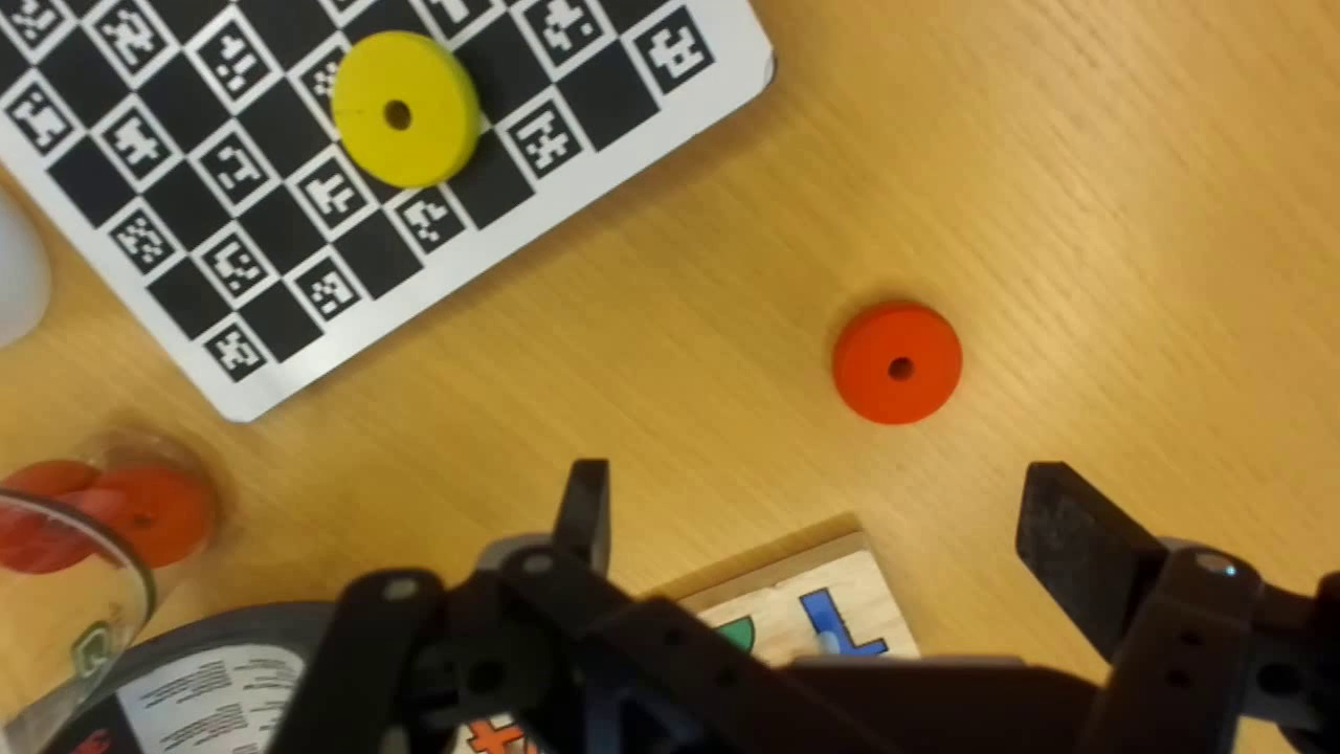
> If the photo is rotated 90 degrees clockwise, which ends up farther left: the yellow disc at pixel 402,95 or the white cup?
The white cup
> Were the yellow disc at pixel 402,95 and the orange disc at pixel 900,352 swapped, would the camera then see the orange disc at pixel 900,352 to the right or left of the yellow disc at pixel 402,95?
Left
> To make space for a caption beside the orange disc at pixel 900,352, away from the yellow disc at pixel 402,95, should the image be padded on the right or left edge?
Right
> If paint floods the photo upward from the bottom, does the white cup stay clear of it longer than the yellow disc at pixel 402,95?
No
